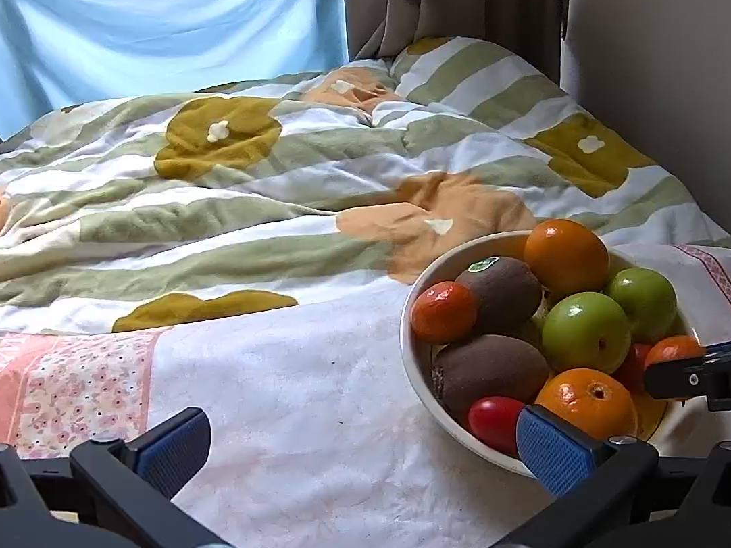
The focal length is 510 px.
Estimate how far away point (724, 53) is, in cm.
71.1
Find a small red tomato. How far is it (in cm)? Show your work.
Pixel: (492, 415)
Edges: (490, 446), (498, 396)
Apparent span = sqrt((498 - 490)^2 + (446 - 396)^2) = 51 px
True span: about 2.6 cm
Depth = focal length * true span / apparent span = 510 * 2.6 / 51 = 26.0 cm
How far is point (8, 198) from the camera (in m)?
0.836
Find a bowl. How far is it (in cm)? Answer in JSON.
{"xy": [676, 425], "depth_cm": 24.8}
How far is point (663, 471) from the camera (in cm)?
8.7
